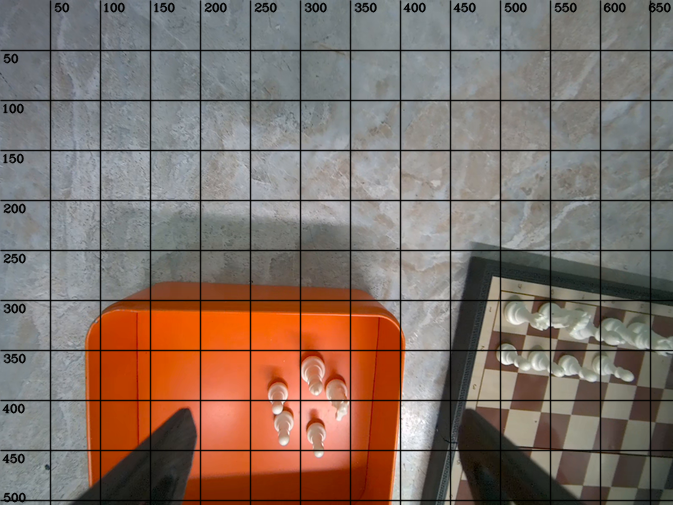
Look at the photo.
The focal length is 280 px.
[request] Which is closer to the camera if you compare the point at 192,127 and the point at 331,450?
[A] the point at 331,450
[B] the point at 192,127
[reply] B
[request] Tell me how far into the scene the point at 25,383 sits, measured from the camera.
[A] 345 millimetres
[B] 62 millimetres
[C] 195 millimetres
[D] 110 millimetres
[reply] C
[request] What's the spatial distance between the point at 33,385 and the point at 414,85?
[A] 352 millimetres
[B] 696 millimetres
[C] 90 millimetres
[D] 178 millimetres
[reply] A
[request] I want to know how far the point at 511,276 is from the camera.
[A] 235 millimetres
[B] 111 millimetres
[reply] A
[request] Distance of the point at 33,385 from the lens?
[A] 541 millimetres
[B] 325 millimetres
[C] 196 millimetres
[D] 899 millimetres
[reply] C
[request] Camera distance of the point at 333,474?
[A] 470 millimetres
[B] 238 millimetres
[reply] B
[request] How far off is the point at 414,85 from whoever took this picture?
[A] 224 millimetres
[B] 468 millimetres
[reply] A
